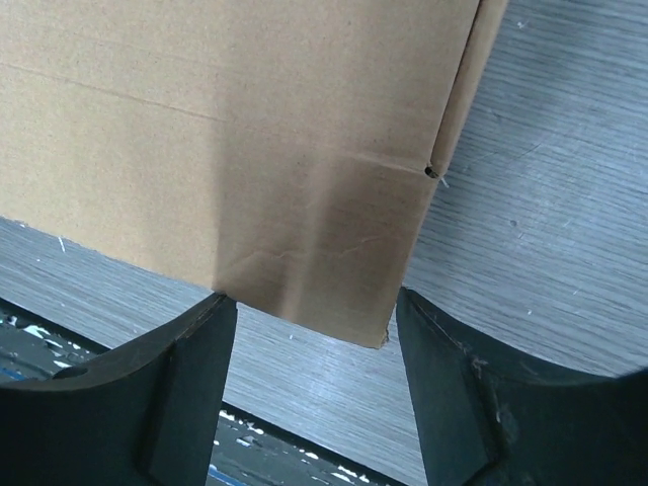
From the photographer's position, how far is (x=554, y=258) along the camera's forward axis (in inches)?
6.23

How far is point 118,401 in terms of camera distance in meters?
0.07

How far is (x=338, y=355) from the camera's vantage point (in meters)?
0.21

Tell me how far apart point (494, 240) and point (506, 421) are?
0.11m

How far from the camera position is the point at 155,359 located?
0.270 feet

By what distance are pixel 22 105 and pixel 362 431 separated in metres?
0.22

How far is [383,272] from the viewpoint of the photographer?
4.43 inches

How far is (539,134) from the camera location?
143 millimetres

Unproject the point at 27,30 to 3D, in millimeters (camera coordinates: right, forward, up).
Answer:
(-85, 116, 64)

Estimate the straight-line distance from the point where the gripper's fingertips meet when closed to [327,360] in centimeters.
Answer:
7.7

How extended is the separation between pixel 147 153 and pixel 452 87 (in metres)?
0.09

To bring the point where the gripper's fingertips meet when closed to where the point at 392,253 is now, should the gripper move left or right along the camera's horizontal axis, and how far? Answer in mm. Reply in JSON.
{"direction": "right", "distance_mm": 22}

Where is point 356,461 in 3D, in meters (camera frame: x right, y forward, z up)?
(0.023, 0.237, -0.128)

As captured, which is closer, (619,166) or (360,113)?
(360,113)

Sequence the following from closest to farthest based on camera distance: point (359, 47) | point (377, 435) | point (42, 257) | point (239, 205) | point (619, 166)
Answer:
1. point (359, 47)
2. point (239, 205)
3. point (619, 166)
4. point (377, 435)
5. point (42, 257)

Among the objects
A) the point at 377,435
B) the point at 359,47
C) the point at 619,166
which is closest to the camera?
the point at 359,47

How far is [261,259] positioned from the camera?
0.12m

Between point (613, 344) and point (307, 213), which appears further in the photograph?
point (613, 344)

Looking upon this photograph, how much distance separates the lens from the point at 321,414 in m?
0.23

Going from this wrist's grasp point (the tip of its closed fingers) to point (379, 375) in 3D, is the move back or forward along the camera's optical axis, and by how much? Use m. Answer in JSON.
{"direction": "forward", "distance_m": 0.057}

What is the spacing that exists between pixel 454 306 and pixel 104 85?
0.516ft

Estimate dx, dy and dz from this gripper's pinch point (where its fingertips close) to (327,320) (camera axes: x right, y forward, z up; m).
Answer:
(0.005, -0.026, -0.005)

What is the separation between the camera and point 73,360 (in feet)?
0.92

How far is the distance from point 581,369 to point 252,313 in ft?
0.52

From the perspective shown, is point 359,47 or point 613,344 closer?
point 359,47

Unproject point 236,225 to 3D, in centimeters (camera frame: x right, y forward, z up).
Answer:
(-2.4, 11.8, 0.7)

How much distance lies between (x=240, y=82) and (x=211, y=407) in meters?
0.09
